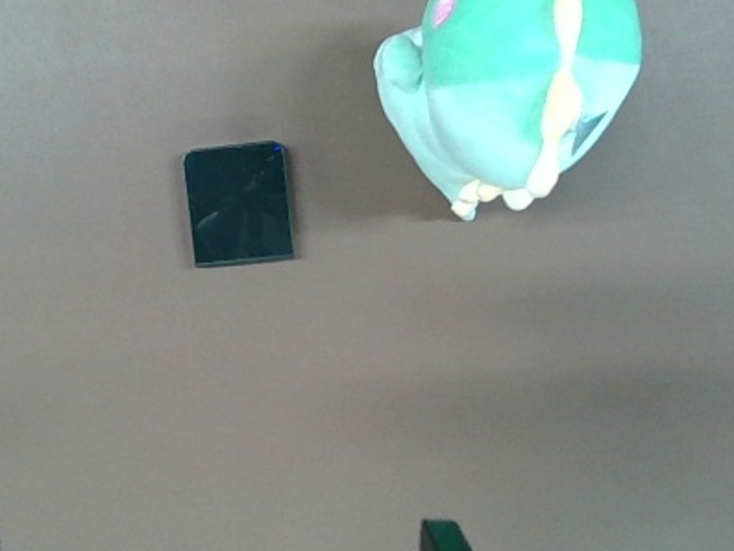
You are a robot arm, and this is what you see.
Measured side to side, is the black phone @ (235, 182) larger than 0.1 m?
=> no
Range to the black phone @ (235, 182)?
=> around 51.0 cm
